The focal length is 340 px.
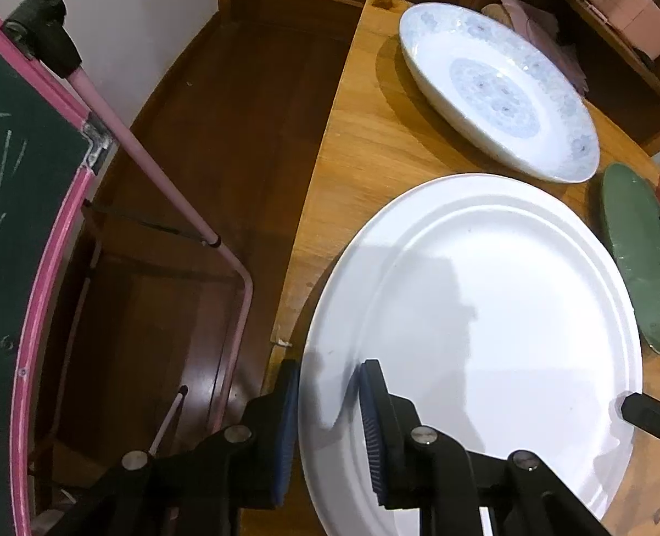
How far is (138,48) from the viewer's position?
657mm

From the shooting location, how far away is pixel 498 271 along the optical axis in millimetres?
161

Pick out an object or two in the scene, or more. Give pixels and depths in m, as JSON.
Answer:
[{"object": "dark wooden floor", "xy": [228, 145], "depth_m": 0.916}, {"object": "wooden counter", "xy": [354, 145], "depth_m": 0.178}]

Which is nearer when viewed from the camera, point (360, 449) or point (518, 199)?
point (360, 449)

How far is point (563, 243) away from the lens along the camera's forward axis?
0.167m

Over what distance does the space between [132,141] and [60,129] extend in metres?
0.100

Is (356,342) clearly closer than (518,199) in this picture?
Yes

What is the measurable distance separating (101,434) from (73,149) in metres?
0.731

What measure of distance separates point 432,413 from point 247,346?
693mm

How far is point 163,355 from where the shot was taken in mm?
724

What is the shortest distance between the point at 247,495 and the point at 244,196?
88.0cm

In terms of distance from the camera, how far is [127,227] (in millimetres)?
787

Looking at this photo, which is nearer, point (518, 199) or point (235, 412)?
point (518, 199)

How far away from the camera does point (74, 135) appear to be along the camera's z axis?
0.804ft

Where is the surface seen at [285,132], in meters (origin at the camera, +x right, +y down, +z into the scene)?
(-0.134, -0.414, 0.965)

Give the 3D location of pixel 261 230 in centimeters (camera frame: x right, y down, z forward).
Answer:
(-17.7, -9.9, 86.2)

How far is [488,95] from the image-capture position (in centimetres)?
20.9

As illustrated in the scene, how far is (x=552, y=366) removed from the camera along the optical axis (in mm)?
157
